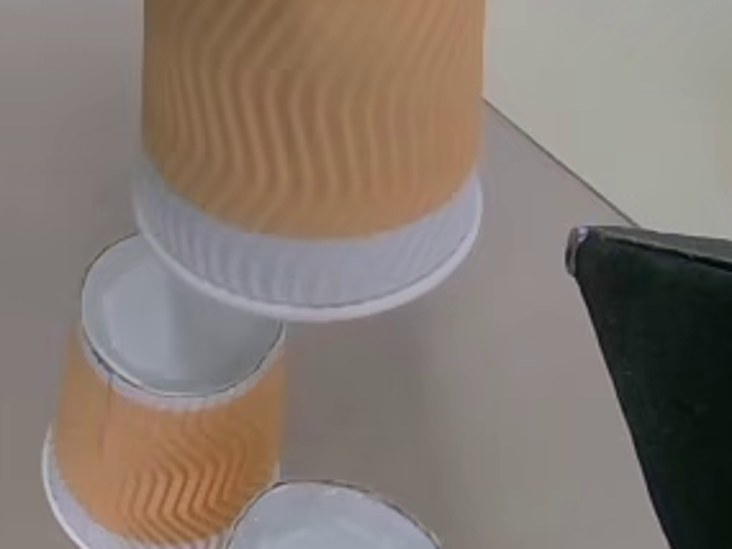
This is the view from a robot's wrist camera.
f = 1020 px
Question: Compared with the held cup seen at x=322, y=14, is point x=458, y=165 closer to the camera? Answer yes or no.
Answer: no

Question: Which one is less deep in the scene, point x=340, y=511 or point x=409, y=396? Reply in plain English.
Answer: Measured from the camera, the closer of point x=340, y=511 and point x=409, y=396 is point x=340, y=511.

Question: Depth check: which is nearer the camera, point x=312, y=88 or point x=363, y=537? Reply in plain English.
Answer: In the depth comparison of point x=312, y=88 and point x=363, y=537, the closer one is point x=312, y=88.

Question: Guess how far point x=147, y=216 is from the lens. Reply in plain English.
Answer: Point x=147, y=216 lies at roughly 20.1 centimetres from the camera.

Question: I need the actual distance from point x=340, y=511 to the held cup seen at x=322, y=14, not the on-screen one. Reply in plain English.
Answer: The Euclidean distance from point x=340, y=511 to the held cup seen at x=322, y=14 measures 11.8 centimetres.

Question: How far does point x=676, y=198 lie from the point of view of this shot? Reply in plain English.
Answer: The estimated depth of point x=676, y=198 from the camera is 44.3 centimetres.

Question: Point x=363, y=537 is how far from point x=458, y=165? Reply in plain English.
Answer: The estimated distance from point x=363, y=537 to point x=458, y=165 is 8.6 centimetres.

